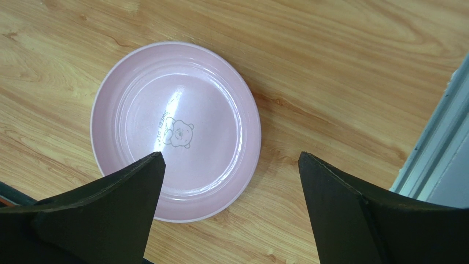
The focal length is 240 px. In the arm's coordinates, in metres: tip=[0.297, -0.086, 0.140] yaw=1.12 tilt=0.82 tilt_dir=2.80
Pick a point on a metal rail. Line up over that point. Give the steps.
Metal rail: pixel (434, 148)
Spot straight below the gripper: (243, 139)
Offset right in the picture ~ 0.207 m
Offset up in the picture ~ -0.011 m
Picture right, in the arm's axes = (cos(yaw), sin(yaw)) = (cos(1.12), sin(1.12)) = (0.436, 0.900)
Picture up, in the arm's axes = (-sin(yaw), cos(yaw)) = (-0.900, 0.436)
Move = offset right * picture right + offset up * picture up = 0.207 * (0.436, 0.900) + (-0.011) * (-0.900, 0.436) = (0.100, 0.182) m
Goal = tip + move = (0.297, -0.086) + (0.100, 0.182) = (0.397, 0.096) m
Distance to move = sqrt(0.100**2 + 0.182**2) = 0.208 m
Lined up already (within 0.02 m)? 0.208 >= 0.02, so no
